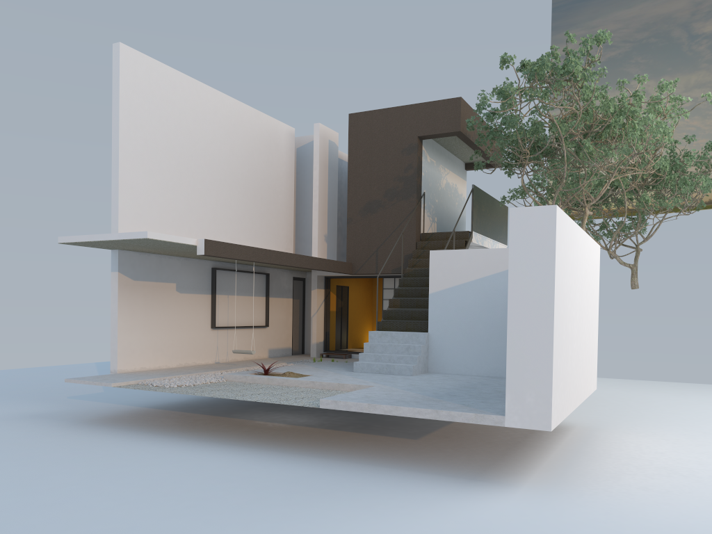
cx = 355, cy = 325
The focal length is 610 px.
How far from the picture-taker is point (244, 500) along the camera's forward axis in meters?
5.99

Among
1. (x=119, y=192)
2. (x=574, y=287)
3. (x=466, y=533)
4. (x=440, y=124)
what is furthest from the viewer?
(x=440, y=124)

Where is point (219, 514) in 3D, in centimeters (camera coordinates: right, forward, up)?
(-124, 558, -172)

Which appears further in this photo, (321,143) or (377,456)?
(321,143)

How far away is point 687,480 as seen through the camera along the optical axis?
6999mm

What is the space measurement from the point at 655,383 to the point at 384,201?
9303 mm

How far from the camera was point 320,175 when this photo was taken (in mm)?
15264

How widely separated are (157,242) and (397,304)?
16.1 feet

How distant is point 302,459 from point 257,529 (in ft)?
8.15

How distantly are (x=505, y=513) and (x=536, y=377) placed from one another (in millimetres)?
1512

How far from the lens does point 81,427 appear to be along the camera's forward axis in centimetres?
944

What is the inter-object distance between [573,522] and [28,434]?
752 centimetres

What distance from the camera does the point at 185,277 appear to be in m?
12.3

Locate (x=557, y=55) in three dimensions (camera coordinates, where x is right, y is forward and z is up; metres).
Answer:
(3.41, 10.37, 4.56)

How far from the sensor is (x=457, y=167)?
16166mm

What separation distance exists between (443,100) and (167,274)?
6947 mm

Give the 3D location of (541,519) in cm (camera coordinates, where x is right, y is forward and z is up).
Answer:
(169, 559, -177)

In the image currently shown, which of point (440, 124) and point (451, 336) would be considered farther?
point (440, 124)

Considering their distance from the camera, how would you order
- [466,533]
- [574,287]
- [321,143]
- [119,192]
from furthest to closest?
[321,143] > [119,192] > [574,287] > [466,533]

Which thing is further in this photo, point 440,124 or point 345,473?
point 440,124

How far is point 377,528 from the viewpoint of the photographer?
527cm

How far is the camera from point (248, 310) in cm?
1411

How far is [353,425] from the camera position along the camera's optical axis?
10.0 m
